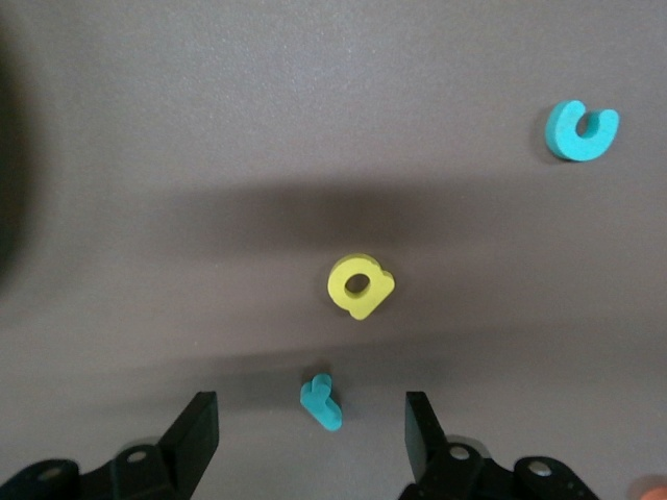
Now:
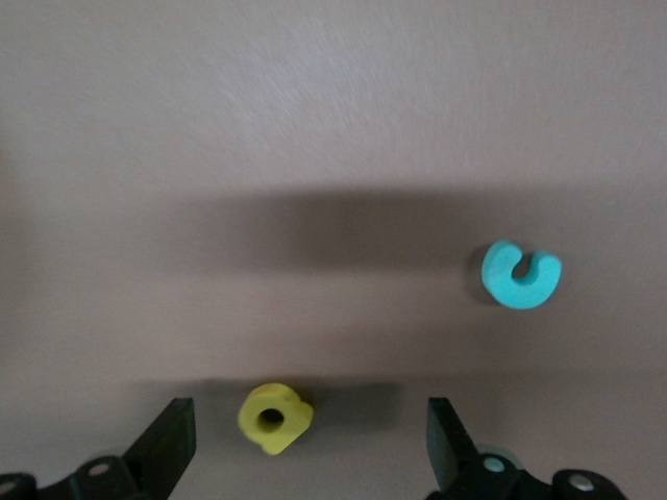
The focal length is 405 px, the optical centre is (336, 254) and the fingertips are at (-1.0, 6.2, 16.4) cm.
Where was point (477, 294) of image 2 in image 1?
[542, 155]
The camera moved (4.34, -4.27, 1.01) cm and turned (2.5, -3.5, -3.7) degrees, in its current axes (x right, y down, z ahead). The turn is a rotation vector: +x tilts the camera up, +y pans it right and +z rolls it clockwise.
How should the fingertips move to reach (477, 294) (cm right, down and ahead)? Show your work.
Match in image 1: (542, 155)
Lens distortion: small
With the camera's turn undone = (542, 155) rotated by (-2.5, 3.5, 3.7) degrees = (578, 185)
Disparity in y = 185 − 294 = -109 px
Pixels from centre = 185 − 254 = -69 px
Depth = (focal length × move down − pixels from centre × move ahead) / disparity = (405 × (-4.27) − (-69) × 1.01) / (-109) = (-1729.35 − (-69.69)) / (-109) = -1659.66 / (-109) = 15.2 cm
Right of the camera = (x − centre x) × depth / focal length = (477 − 336) × 15.2 / 405 = 5.3 cm
Down from the camera = (y − centre y) × depth / focal length = (294 − 254) × 15.2 / 405 = 1.5 cm
From the fingertips = (right, down, depth) − fingertips = (5.3, 1.5, 15.2) − (-1.0, 6.2, 16.4) = (6.3, -4.7, -1.2) cm
Between the fingers? no
